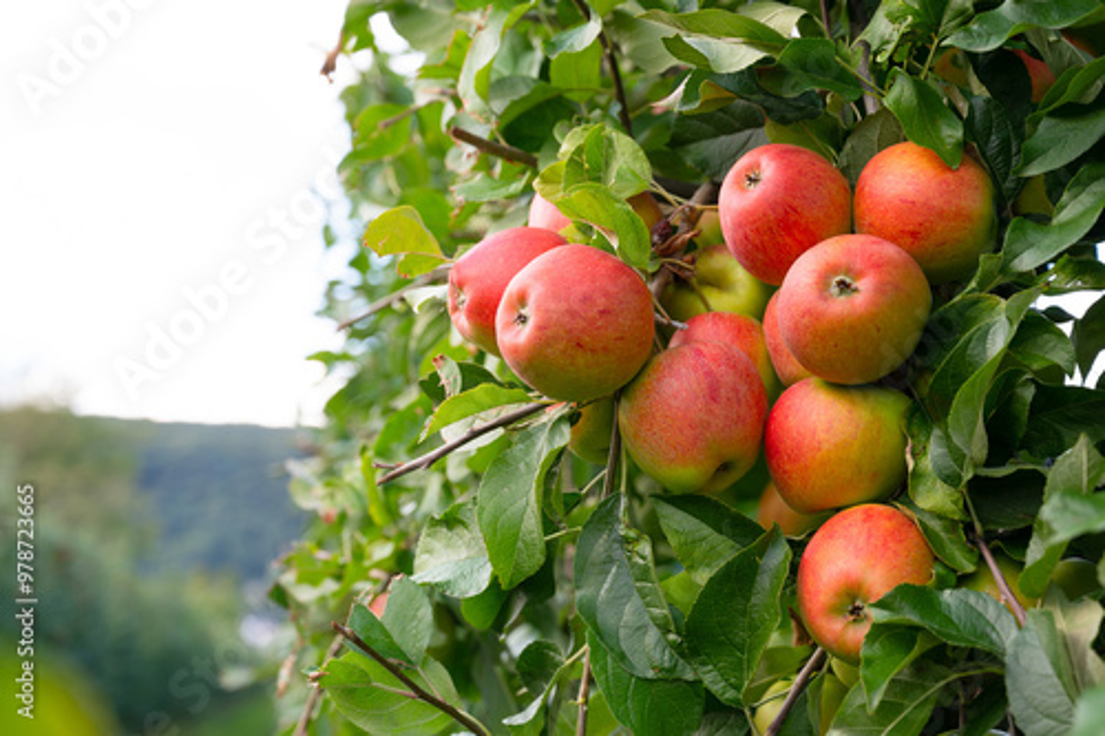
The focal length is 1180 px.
For a two-finger grasp, how wide is the twig near (460, 443) (millimetres)? A rough figure will do.
4mm.
wondering how long the ripe red apple near (856, 573) is
I need it in millimetres. A rough figure will do.
70mm.
Hey, which is nearer the camera, the ripe red apple near (856, 573) or the twig near (460, 443)?
The ripe red apple.
Now find how far the twig near (460, 443) is from the ripe red apple near (856, 573). I need it in millimetres. A rough figure will do.
212mm.
